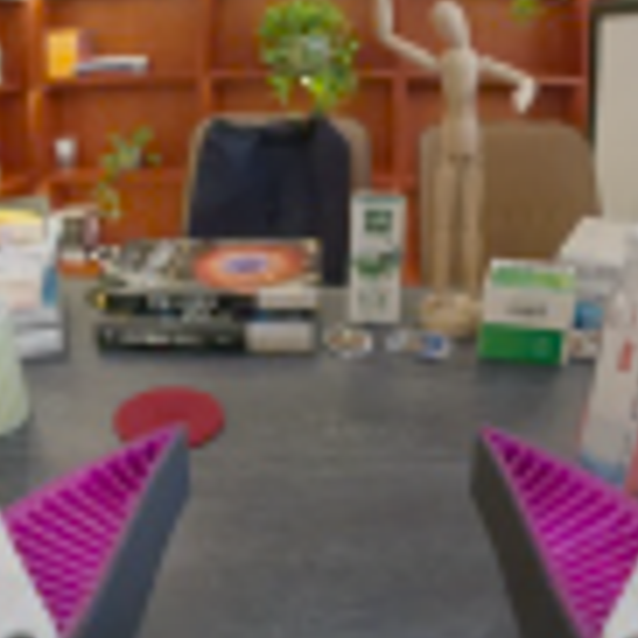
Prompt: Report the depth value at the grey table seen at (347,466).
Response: 0.43m

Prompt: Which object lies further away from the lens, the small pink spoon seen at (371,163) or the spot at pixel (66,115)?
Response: No small pink spoon in this image

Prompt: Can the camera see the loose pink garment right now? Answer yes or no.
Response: No

